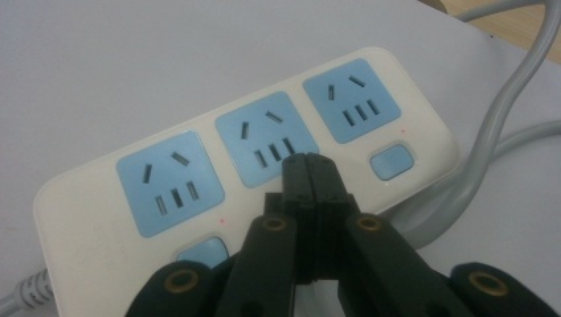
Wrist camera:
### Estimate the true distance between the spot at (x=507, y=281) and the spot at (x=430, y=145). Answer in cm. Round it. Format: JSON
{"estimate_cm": 8}

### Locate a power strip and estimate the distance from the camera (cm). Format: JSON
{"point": [197, 178], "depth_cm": 11}

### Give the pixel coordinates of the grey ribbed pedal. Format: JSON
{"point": null}

